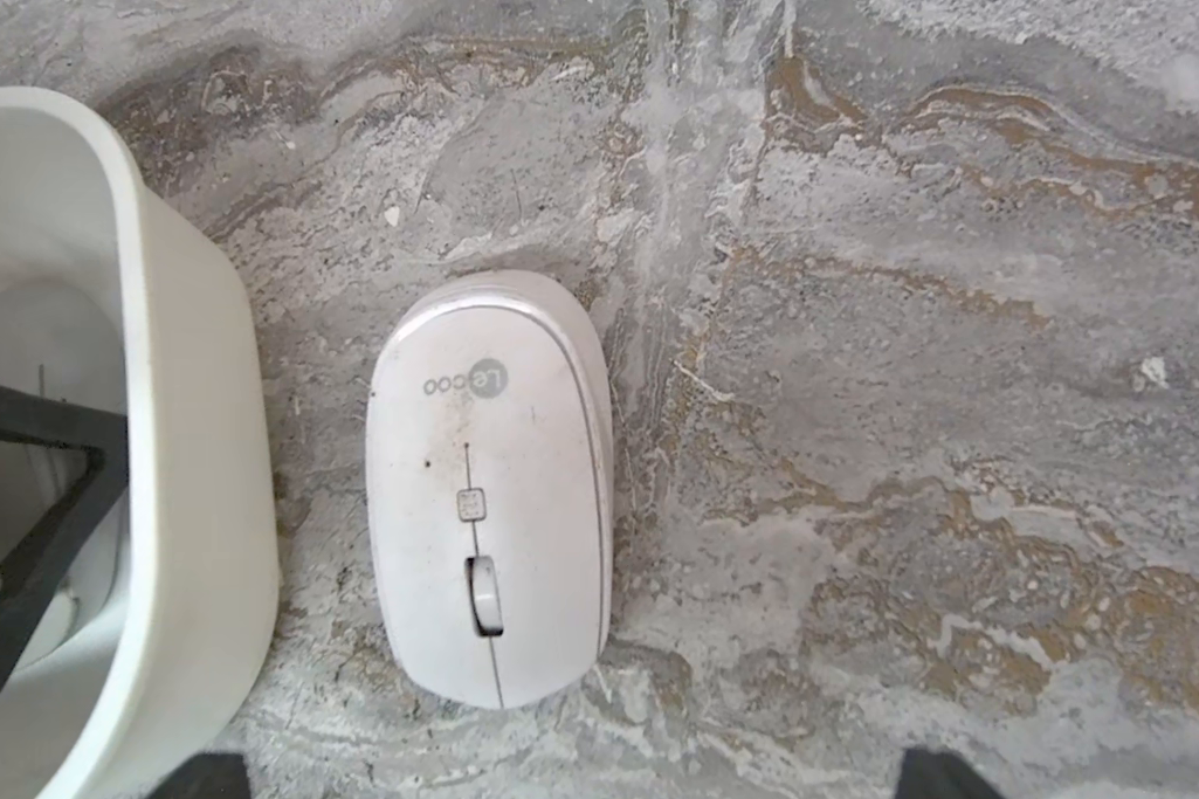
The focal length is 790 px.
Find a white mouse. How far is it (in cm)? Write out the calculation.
Location: (487, 401)
Opposite edges: (367, 489), (611, 489)
Size in pixels = 611 - 367 = 244 px
Actual size ≈ 5.8 cm
Distance from the camera = focal length * actual size / size in pixels = 790 * 5.8 / 244 = 18.8 cm
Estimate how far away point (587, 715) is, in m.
0.188
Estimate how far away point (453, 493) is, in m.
0.181
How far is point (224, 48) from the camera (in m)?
0.272
